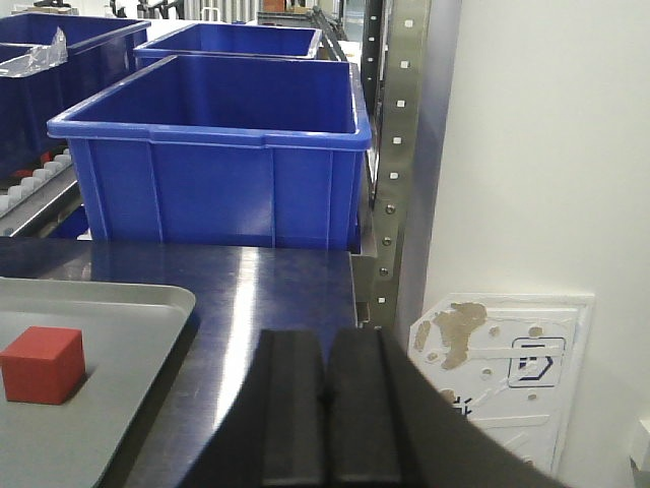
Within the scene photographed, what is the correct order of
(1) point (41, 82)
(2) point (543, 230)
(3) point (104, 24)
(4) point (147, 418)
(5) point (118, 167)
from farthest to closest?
(3) point (104, 24) → (1) point (41, 82) → (2) point (543, 230) → (5) point (118, 167) → (4) point (147, 418)

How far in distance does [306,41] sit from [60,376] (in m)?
1.173

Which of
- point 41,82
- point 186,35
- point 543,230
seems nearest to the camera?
point 543,230

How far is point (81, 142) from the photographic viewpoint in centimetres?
55.1

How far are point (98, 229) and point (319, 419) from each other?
585 millimetres

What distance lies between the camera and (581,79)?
734 mm

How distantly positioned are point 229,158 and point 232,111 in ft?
1.469

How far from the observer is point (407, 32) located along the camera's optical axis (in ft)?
2.121

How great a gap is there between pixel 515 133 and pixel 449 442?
75.9 centimetres

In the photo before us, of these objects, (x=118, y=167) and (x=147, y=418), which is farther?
(x=118, y=167)

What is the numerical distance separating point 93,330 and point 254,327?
0.127 m

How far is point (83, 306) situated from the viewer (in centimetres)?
44.5

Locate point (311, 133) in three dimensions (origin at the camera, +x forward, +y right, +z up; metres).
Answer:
(0.541, -0.014, 0.101)

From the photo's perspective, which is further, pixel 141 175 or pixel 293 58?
pixel 293 58

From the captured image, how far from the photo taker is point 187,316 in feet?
1.342

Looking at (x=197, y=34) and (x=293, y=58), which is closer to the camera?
(x=293, y=58)

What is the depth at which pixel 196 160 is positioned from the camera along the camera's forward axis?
55.9cm

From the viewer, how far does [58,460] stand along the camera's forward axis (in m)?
0.286

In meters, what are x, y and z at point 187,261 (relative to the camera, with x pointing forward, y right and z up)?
(0.551, -0.149, -0.037)

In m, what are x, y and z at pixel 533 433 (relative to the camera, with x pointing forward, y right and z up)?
(0.929, 0.378, -0.372)

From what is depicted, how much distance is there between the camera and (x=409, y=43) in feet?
2.134

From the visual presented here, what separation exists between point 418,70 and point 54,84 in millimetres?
671

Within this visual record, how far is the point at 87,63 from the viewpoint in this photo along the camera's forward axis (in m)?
1.045
